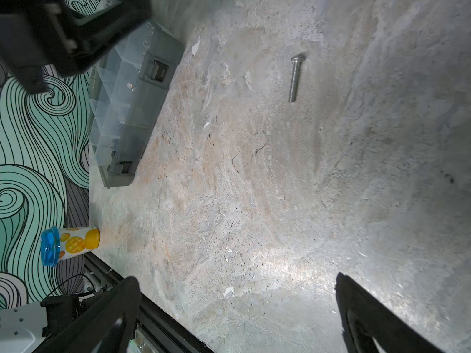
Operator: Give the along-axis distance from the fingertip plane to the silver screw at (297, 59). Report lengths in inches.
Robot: 5.8
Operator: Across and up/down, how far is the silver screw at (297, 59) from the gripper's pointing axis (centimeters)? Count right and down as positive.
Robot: [+5.9, -9.5]
